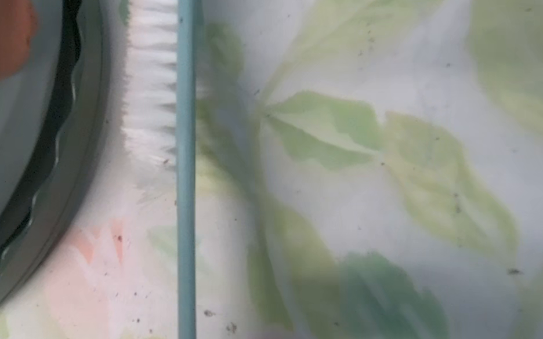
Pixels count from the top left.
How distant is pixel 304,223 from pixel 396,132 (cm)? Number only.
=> 3.7
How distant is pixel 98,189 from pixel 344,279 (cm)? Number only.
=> 9.0
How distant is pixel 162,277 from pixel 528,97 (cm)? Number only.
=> 11.8
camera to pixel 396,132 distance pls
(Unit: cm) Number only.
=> 13.1
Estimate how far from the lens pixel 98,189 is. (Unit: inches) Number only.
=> 5.4
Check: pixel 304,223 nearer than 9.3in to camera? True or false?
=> true
